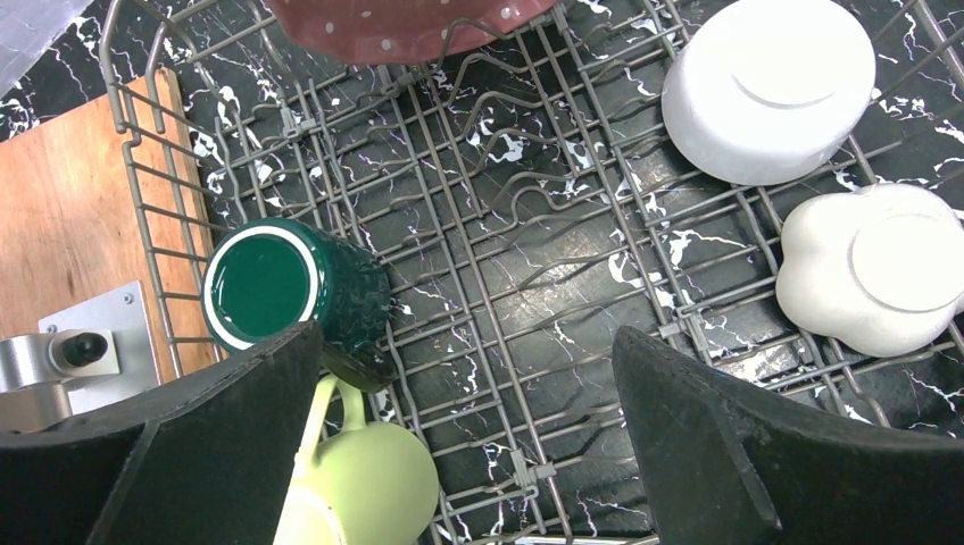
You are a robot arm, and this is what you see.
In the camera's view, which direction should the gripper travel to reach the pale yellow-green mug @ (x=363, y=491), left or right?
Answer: left
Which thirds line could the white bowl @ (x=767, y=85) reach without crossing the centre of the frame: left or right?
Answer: right
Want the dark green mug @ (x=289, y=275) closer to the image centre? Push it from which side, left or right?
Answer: left
